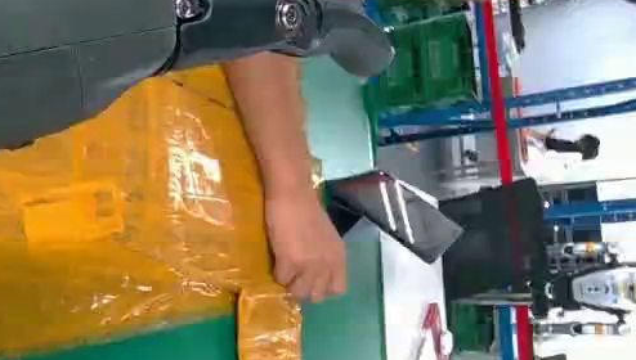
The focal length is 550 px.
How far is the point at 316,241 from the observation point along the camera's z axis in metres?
0.518

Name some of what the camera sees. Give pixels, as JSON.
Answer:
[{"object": "sheet", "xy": [86, 214]}]

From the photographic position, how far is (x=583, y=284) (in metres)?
3.882

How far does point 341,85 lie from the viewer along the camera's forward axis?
799 millimetres

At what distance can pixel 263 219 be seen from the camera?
0.517 m

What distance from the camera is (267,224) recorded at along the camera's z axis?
51.2 centimetres

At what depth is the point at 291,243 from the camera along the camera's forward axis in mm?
506

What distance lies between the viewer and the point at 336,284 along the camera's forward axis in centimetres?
55.0
